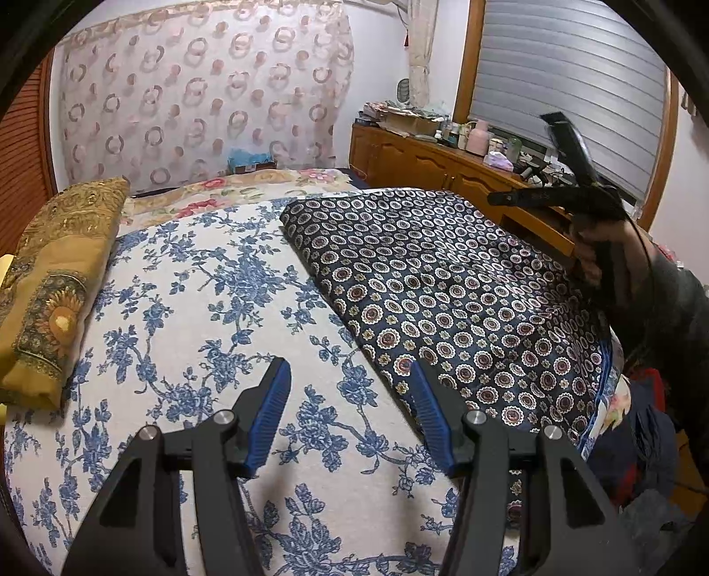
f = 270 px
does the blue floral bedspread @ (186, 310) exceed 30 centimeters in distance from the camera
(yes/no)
no
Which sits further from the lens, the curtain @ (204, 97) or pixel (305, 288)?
curtain @ (204, 97)
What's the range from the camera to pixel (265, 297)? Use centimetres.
21.9
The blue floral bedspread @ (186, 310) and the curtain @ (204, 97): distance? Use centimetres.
196.4
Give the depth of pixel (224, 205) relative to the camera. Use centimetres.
99.3
